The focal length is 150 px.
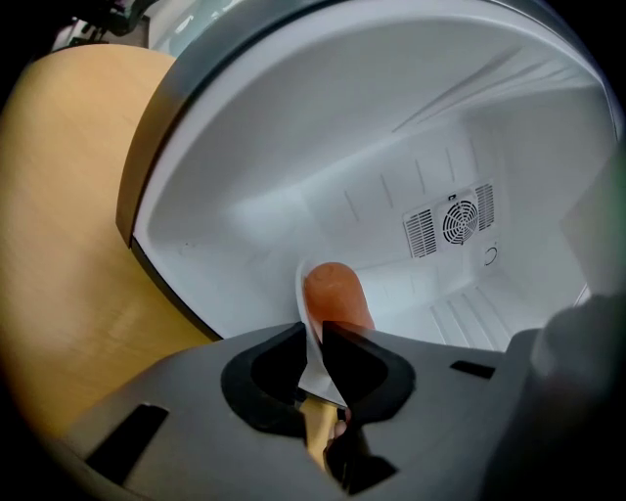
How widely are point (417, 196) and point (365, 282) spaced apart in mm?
191

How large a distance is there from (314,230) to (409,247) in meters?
0.178

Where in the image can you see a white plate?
(317,377)

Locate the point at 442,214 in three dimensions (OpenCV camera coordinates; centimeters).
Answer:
(22.2, -6.0, 20.4)

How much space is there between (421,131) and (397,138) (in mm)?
42

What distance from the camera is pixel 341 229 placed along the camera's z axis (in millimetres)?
249

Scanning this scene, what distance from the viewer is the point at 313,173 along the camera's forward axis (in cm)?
20.5

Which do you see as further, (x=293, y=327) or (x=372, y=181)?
(x=372, y=181)

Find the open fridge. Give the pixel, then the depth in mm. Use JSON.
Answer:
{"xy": [390, 147], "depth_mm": 176}

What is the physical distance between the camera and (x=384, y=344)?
0.062 metres

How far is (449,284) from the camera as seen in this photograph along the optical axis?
0.263 m

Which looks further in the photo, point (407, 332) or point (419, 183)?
point (407, 332)

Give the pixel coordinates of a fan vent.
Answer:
(454, 222)

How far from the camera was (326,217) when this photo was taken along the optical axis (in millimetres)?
242

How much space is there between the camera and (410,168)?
0.185m

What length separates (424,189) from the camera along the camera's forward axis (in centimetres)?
19.4

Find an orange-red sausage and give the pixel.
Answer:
[337,295]

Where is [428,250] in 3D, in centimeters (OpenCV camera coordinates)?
(21.9, 0.3, 24.1)

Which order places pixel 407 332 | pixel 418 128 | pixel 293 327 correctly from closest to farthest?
pixel 293 327
pixel 418 128
pixel 407 332

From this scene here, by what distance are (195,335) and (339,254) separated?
0.791 ft

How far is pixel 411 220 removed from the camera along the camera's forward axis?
0.223 metres
